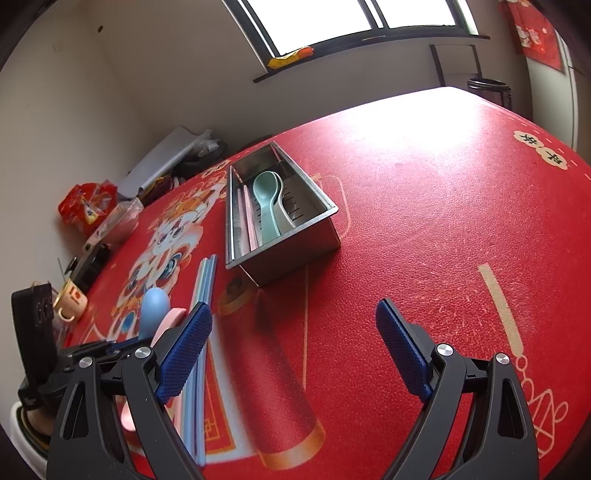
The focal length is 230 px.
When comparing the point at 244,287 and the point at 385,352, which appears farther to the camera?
the point at 244,287

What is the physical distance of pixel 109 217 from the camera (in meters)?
0.72

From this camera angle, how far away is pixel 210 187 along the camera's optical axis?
489 mm

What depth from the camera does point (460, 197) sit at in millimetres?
167

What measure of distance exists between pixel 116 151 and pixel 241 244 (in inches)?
50.74

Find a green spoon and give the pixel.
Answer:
(266, 199)

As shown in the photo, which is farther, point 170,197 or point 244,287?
point 170,197

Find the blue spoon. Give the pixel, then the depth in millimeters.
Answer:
(155, 307), 212 millimeters

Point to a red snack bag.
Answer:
(87,207)

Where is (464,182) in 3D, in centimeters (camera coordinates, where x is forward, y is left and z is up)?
(17.6, -17.5, 6.4)

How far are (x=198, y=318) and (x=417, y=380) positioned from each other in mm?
98

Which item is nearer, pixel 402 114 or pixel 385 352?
pixel 385 352

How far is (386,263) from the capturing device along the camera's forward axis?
0.532 ft

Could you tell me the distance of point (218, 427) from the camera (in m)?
0.12

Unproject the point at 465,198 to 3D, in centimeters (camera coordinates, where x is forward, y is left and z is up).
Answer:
(16.3, -16.1, 4.3)

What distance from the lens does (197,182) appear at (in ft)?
1.93

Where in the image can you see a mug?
[72, 299]

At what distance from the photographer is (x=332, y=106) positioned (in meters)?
1.08

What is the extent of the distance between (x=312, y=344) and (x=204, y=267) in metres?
0.17

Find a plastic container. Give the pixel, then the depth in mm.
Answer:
(118,222), 529 mm

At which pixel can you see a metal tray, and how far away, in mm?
(288, 255), 185 mm

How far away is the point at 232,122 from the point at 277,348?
4.415ft

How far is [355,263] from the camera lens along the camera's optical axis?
0.18m
